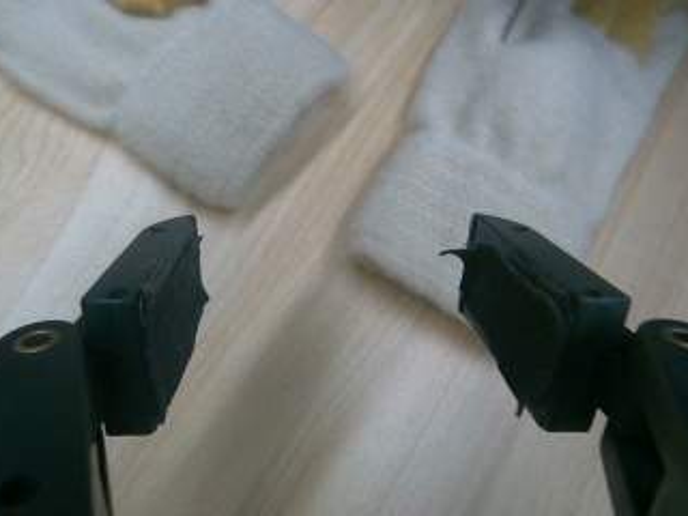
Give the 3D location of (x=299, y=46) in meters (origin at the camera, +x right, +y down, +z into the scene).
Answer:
(-0.016, -0.075, 0.163)

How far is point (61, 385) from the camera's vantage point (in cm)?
5.9

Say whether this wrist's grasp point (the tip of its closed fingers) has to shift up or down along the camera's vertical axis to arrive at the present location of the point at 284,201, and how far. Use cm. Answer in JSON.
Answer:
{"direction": "up", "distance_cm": 2.2}

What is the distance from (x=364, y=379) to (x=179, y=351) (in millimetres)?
77

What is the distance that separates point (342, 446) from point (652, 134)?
18.3 centimetres

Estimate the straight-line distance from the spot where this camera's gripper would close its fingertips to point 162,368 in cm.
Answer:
4.9

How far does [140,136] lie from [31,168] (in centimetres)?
3.9

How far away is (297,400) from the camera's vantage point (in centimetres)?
14.6

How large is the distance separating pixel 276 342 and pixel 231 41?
0.104 meters

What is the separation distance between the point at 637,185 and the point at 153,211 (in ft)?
0.619

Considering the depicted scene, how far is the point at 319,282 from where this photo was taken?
0.521 ft

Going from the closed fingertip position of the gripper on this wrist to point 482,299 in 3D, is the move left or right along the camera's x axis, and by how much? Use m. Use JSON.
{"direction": "right", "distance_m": 0.029}

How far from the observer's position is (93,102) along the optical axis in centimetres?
16.1

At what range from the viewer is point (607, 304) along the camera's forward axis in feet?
0.245

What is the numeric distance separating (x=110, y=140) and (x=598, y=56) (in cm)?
19.1

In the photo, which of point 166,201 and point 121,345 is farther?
point 166,201

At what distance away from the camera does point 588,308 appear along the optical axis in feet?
0.245

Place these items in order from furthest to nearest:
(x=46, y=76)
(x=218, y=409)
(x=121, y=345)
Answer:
1. (x=46, y=76)
2. (x=218, y=409)
3. (x=121, y=345)

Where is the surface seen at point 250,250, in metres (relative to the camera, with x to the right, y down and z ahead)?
(-0.032, -0.003, 0.157)

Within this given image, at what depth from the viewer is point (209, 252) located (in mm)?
154

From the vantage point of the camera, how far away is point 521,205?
0.526 feet

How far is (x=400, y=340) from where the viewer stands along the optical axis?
0.520ft

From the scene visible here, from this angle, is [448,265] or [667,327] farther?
[448,265]

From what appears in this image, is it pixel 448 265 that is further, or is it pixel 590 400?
pixel 448 265

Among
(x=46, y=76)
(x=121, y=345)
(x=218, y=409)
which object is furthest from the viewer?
(x=46, y=76)

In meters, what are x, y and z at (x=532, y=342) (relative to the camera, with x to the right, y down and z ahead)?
(0.033, 0.015, 0.085)

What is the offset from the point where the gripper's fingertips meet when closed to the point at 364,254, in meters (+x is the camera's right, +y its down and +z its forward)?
(0.006, -0.003, 0.038)
